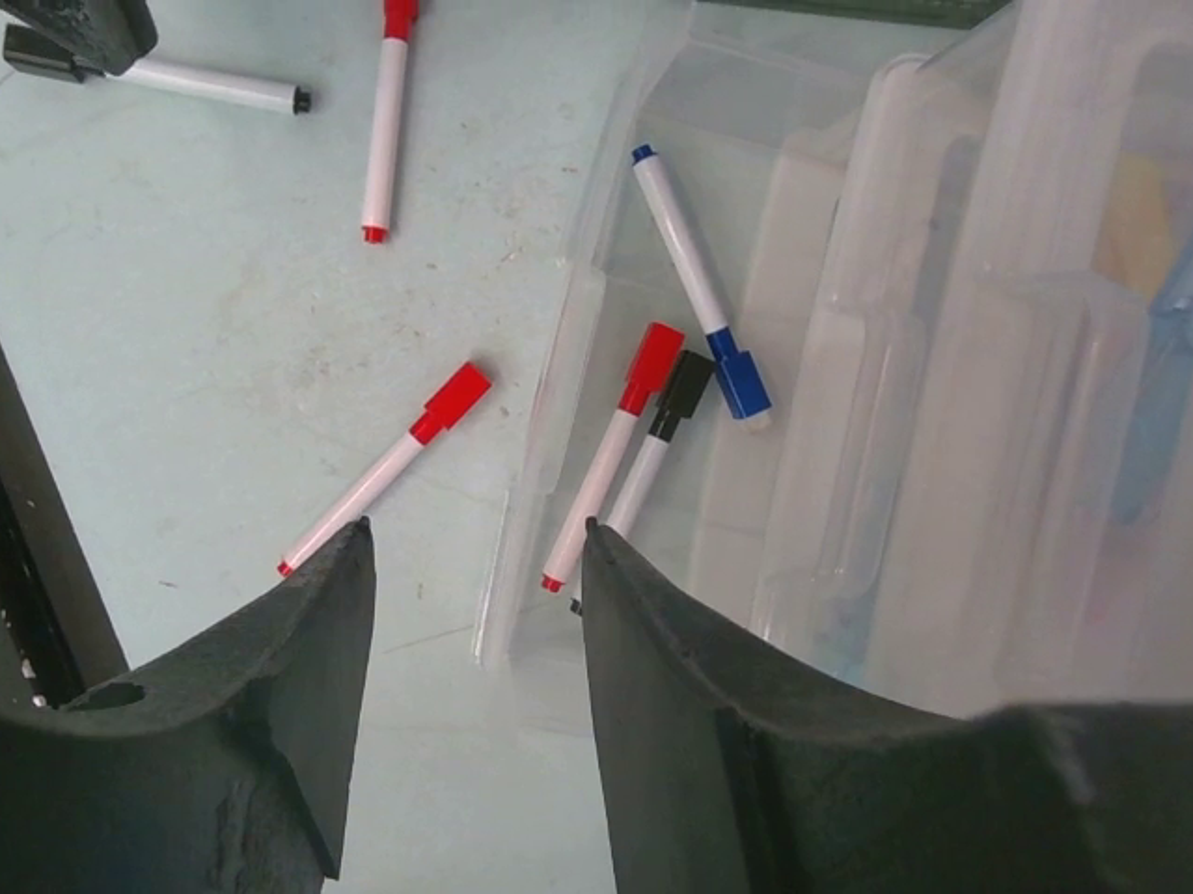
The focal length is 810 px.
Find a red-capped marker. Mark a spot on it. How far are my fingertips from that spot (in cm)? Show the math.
Where the fingertips would meet: pixel (477, 538), depth ≈ 14.9 cm
Red-capped marker: pixel (465, 386), depth ≈ 29.4 cm
Ahead = object depth − fingertip depth = 29.4 − 14.9 = 14.5 cm
Right of the fingertips ≈ -0.6 cm
Down from the fingertips ≈ -3.9 cm
Straight-line distance = √(ahead² + right² + down²) = √(14.5² + (-0.6)² + (-3.9)²) = 15.0 cm
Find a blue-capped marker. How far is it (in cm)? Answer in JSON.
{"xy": [739, 380], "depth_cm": 29.1}
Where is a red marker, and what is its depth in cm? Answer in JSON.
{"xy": [388, 168], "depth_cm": 29.0}
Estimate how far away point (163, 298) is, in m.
0.295
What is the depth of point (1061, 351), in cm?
15.4
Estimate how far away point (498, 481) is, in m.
0.308
